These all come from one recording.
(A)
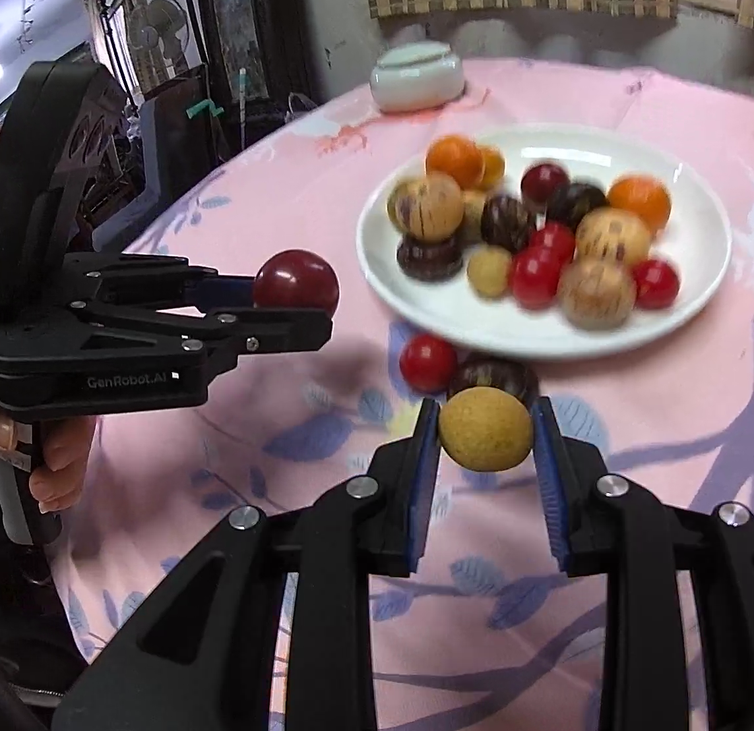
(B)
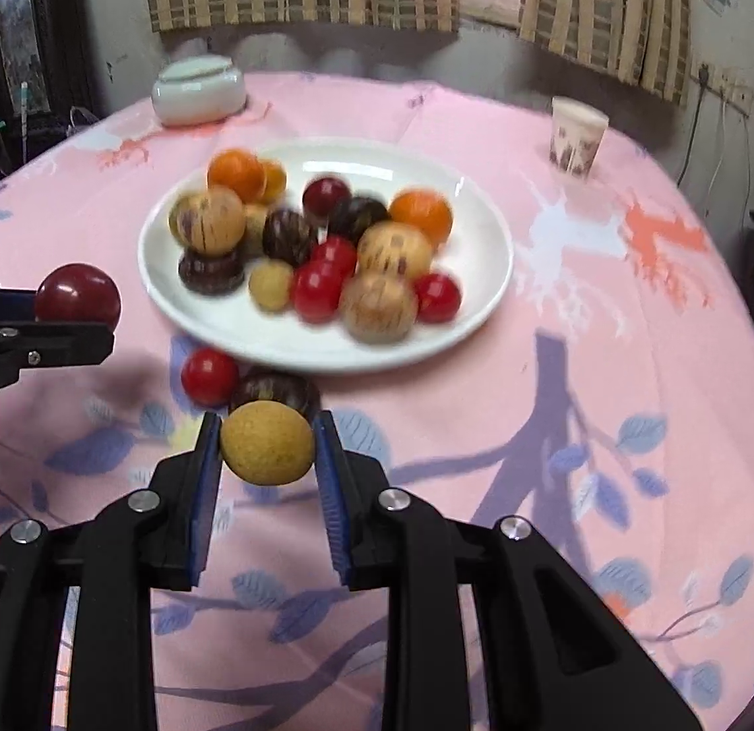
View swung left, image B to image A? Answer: yes
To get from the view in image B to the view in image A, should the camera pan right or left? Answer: left
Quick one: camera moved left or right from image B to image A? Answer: left
